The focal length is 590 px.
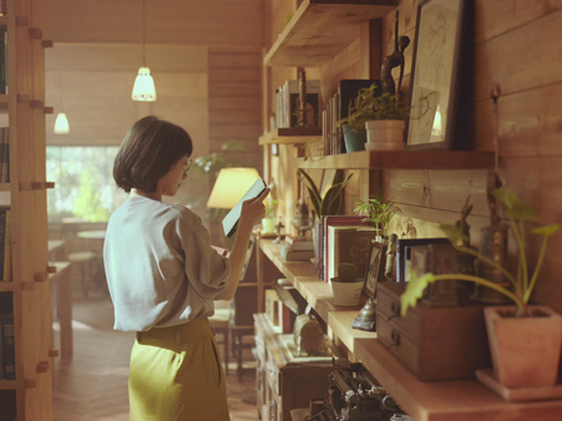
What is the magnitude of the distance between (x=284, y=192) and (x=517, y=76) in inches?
121

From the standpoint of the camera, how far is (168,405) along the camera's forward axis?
185 cm

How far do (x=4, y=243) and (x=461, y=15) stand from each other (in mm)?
2055

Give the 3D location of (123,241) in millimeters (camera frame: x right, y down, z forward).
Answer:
(-481, 94, 1813)

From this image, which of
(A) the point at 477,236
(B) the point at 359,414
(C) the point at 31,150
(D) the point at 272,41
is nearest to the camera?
(A) the point at 477,236

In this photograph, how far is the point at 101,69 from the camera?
26.7 feet

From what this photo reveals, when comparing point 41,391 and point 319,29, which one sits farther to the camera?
point 41,391

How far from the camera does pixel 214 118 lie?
20.8ft

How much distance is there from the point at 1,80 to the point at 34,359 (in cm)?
122

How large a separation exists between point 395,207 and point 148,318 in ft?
2.77

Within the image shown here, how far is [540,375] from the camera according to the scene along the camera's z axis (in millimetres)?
988

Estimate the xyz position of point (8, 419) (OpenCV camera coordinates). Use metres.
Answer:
(-1.21, 0.93, 2.63)

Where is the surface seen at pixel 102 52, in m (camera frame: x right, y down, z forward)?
(-2.38, -2.10, 7.89)

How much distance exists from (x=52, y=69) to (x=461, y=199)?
7.66 meters

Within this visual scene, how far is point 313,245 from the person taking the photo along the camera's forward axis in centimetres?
257

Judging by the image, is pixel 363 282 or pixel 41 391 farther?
pixel 41 391

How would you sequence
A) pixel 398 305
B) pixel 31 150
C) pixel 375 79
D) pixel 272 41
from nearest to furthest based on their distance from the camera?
1. pixel 398 305
2. pixel 375 79
3. pixel 31 150
4. pixel 272 41

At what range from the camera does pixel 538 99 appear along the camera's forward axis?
1.11m

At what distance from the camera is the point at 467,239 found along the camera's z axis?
1200mm

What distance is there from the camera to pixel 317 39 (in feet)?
7.91

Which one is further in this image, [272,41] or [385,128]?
[272,41]

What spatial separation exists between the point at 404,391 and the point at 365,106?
72cm

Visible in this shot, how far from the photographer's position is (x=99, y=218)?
27.3 ft
